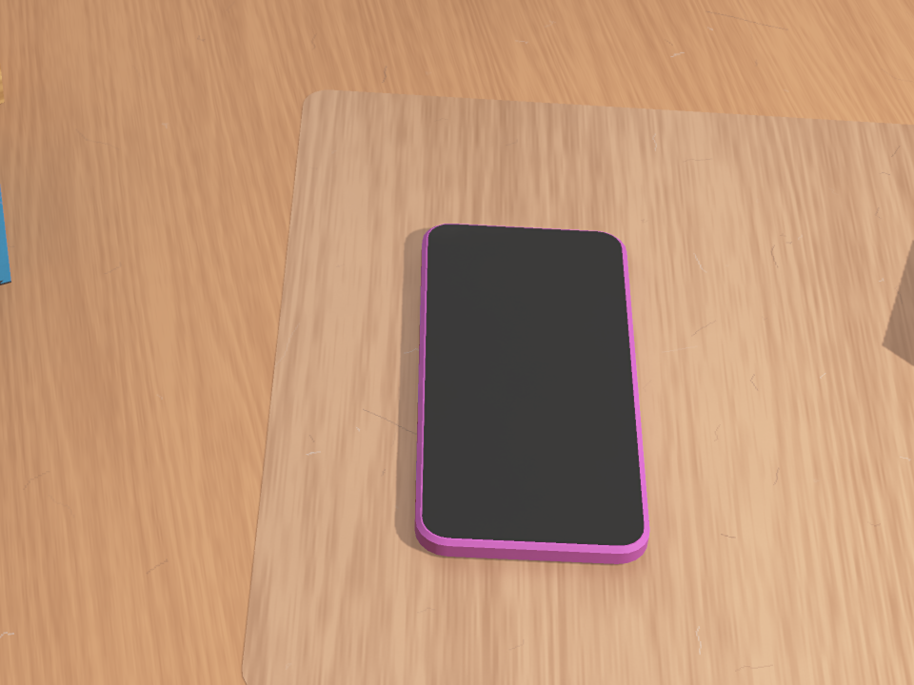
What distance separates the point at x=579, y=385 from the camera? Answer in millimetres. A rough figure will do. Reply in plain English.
The scene depth at the point at x=579, y=385 is 706 mm.
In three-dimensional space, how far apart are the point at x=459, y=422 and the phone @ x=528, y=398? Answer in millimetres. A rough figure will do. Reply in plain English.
A straight line from the point at x=459, y=422 to the phone @ x=528, y=398 would be 27 mm long.
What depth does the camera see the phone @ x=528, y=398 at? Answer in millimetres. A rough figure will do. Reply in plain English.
From the lens, the phone @ x=528, y=398 is about 700 mm away.
